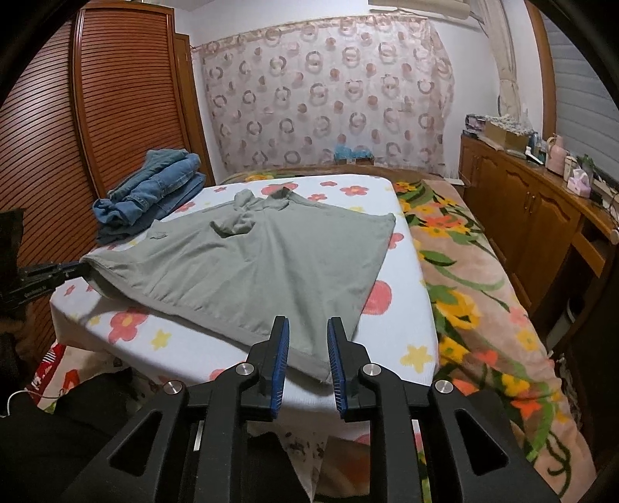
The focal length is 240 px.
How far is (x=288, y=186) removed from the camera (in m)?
0.490

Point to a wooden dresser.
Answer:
[542, 209]

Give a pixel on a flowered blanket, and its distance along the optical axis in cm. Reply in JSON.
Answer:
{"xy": [476, 271], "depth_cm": 57.9}

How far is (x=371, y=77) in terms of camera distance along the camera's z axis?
1.448m

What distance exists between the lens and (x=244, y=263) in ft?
0.916

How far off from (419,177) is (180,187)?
1.263m

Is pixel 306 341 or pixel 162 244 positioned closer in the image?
pixel 306 341

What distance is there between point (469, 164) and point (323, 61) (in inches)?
57.09

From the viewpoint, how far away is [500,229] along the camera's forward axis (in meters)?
1.144

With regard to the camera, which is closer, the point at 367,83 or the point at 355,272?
the point at 355,272

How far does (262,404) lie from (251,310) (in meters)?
0.155

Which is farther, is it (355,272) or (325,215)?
(325,215)

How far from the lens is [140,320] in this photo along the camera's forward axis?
225 mm

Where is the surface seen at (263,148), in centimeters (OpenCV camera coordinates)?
(-41.0, -108.7, 202.9)

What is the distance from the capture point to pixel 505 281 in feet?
1.739

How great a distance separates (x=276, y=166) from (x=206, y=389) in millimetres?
2280

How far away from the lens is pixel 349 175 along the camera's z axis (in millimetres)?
508

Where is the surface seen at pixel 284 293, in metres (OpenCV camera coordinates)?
(-0.022, 0.026, 0.232)

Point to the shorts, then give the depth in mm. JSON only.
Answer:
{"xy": [263, 266], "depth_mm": 270}

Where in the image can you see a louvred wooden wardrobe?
[123, 96]

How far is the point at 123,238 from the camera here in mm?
422
